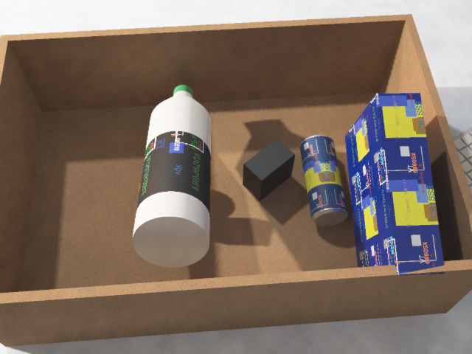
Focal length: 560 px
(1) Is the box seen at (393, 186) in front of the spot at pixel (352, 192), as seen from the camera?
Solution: Yep
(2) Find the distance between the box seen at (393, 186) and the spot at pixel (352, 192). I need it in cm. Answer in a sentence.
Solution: Between the box seen at (393, 186) and the spot at pixel (352, 192), the distance is 14.9 cm.
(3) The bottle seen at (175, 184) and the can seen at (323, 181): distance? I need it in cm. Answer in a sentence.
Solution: As the crow flies, the bottle seen at (175, 184) to the can seen at (323, 181) is 25.7 cm.
